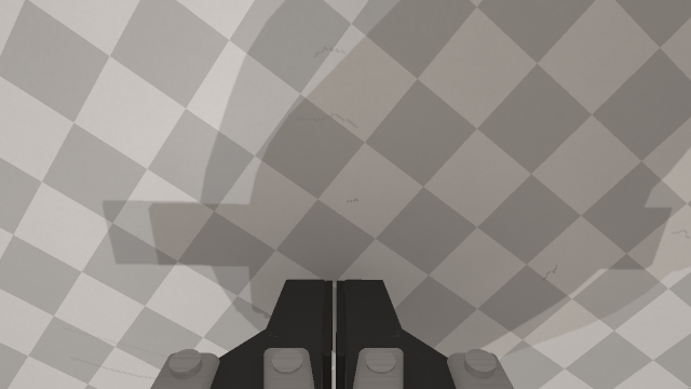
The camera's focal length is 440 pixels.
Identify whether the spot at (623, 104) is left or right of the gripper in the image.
Right.

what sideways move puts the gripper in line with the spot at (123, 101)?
Left by 3.8 centimetres.

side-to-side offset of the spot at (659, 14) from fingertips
Right by 5.6 centimetres.

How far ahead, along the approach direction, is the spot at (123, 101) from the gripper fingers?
0.7 centimetres.

